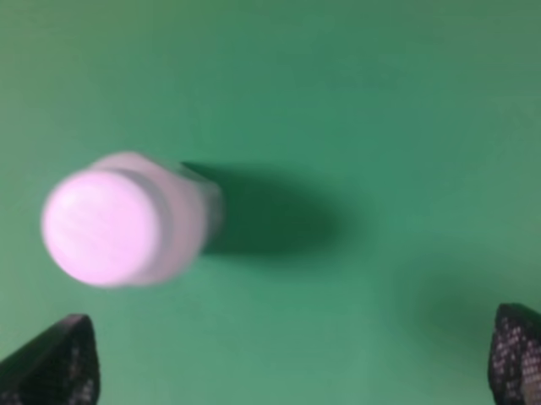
What's the range from the camera to the point at (492, 110)? In centimeters, please.
31.3 centimetres
Does the point at (127, 268) lie beyond 8.2 centimetres of the camera?
yes
How far away from the viewer does the point at (43, 297) sit? In centimeters, please.
32.6 centimetres
Tell me the distance between the camera and the point at (301, 327). In centimeters, please.
32.1 centimetres
Is the point at (425, 386) less than 70 centimetres from the camera?
yes
